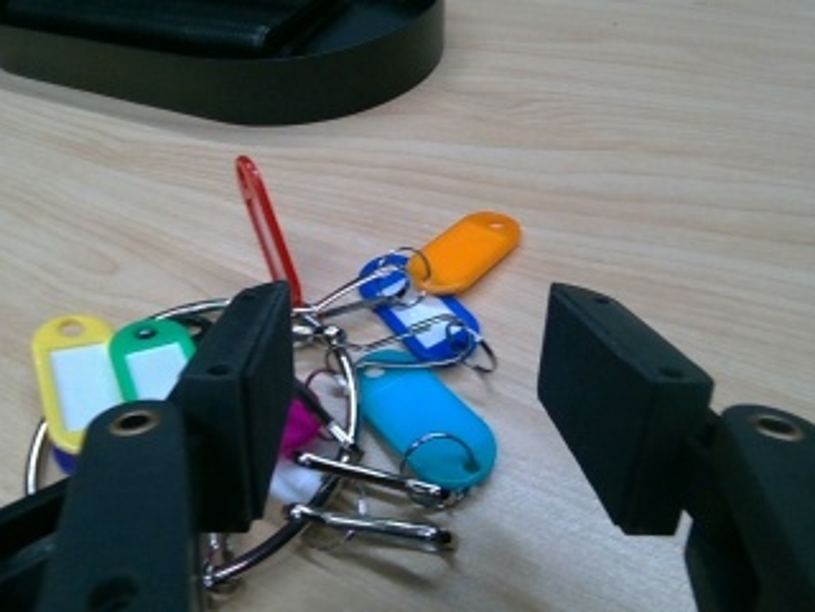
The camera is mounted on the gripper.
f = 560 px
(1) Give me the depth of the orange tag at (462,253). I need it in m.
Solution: 0.177 metres
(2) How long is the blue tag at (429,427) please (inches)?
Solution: 1.6 inches
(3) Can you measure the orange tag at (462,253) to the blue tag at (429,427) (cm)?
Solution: 6.4 centimetres
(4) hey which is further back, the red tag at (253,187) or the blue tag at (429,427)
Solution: The red tag
